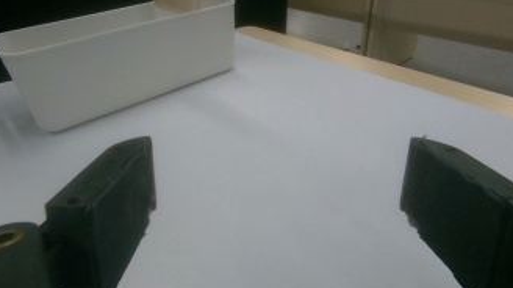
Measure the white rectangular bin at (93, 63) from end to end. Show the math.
True size ≈ 25.3 cm
Endpoints: (17, 84), (231, 40)
Size in the image = sqrt((231 - 17)^2 + (84 - 40)^2) = 218 px
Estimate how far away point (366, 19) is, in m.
1.728
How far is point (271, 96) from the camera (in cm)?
41.8
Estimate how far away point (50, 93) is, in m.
0.344
